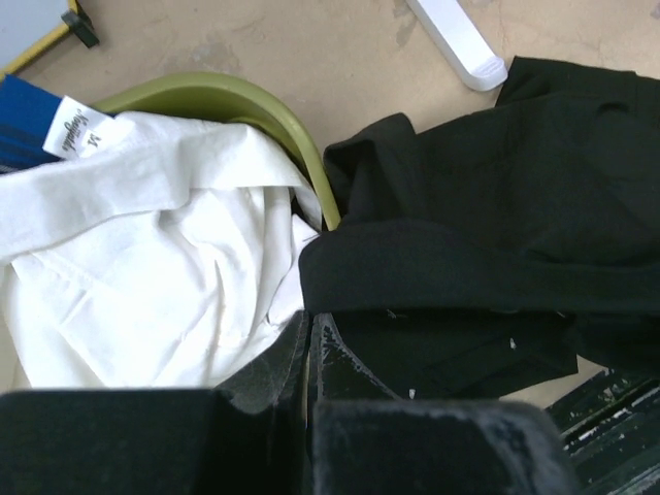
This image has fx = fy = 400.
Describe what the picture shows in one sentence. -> A dark gripper is over a pale surface with black fabric on the right and white fabric draped over an olive-green container on the left.
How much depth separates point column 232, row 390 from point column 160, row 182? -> 150 millimeters
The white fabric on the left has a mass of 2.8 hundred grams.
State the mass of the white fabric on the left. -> 2.8 hundred grams
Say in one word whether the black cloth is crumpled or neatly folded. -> Crumpled
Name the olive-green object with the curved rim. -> A basket or tub
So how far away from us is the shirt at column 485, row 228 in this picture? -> 273 millimeters
